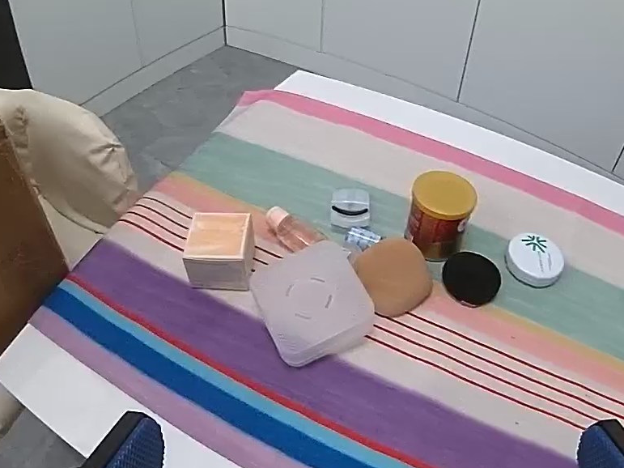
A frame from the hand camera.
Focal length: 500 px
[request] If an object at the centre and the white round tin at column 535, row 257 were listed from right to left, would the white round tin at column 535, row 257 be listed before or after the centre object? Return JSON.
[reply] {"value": "before"}
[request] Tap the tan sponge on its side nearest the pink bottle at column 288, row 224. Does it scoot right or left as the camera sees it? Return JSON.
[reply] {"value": "right"}
